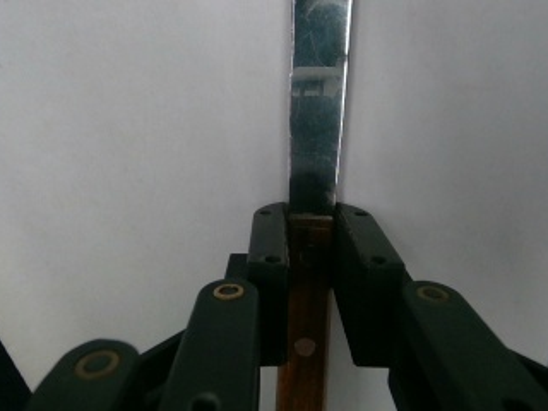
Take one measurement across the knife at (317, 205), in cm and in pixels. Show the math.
Real size: about 1.1 cm
Edge pixels: (288, 204), (334, 206)
Size in pixels = sqrt((334 - 288)^2 + (206 - 204)^2) = 46 px
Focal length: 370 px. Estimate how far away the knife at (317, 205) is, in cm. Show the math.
Distance = focal length * real size / size in pixels = 370 * 1.1 / 46 = 8.8 cm
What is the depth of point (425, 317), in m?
0.06
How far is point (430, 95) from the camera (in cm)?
9.7
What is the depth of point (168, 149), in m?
0.10
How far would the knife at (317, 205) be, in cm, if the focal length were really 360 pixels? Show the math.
Distance = focal length * real size / size in pixels = 360 * 1.1 / 46 = 8.6 cm
